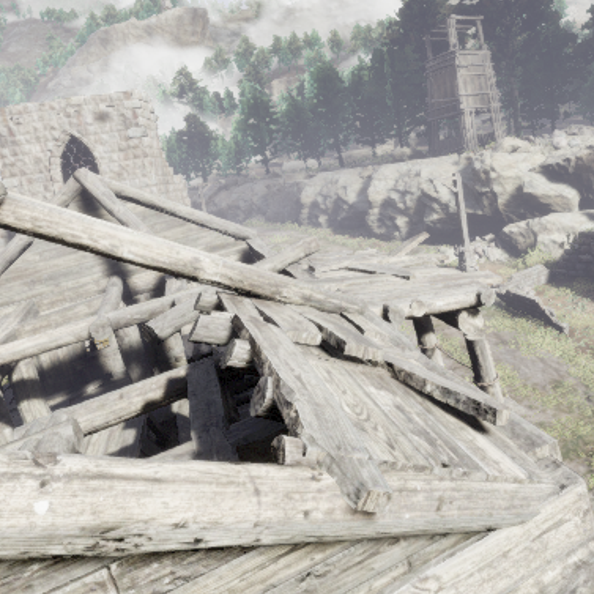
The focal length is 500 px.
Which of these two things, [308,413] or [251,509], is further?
[308,413]

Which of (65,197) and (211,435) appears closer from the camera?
(211,435)

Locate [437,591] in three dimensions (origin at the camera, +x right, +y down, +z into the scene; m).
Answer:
(0.92, 1.84, 3.42)

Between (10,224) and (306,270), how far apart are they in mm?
6126

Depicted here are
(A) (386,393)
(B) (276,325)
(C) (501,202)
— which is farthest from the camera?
(C) (501,202)

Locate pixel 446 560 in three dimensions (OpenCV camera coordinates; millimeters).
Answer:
(989, 1667, 3432)

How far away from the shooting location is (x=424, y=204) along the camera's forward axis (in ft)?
96.1

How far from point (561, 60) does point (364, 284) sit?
42483mm

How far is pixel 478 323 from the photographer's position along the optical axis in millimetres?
9273

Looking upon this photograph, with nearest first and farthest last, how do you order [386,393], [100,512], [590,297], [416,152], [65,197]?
1. [100,512]
2. [386,393]
3. [65,197]
4. [590,297]
5. [416,152]

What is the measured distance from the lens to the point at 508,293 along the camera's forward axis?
18.9m

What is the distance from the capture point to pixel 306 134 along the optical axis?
62.2 m

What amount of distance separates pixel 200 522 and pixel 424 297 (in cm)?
668

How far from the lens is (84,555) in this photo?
262 cm

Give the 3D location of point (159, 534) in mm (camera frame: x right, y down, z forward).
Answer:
(-612, 1083, 2670)

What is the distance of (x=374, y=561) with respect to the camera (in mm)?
3314

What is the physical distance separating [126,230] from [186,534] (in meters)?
4.86

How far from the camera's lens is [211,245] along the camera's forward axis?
1639 cm

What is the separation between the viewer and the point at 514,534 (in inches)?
140

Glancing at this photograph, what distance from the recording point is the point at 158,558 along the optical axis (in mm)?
2850

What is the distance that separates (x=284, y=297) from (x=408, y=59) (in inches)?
1584

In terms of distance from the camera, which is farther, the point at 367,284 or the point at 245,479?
the point at 367,284

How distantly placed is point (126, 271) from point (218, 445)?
11463 millimetres
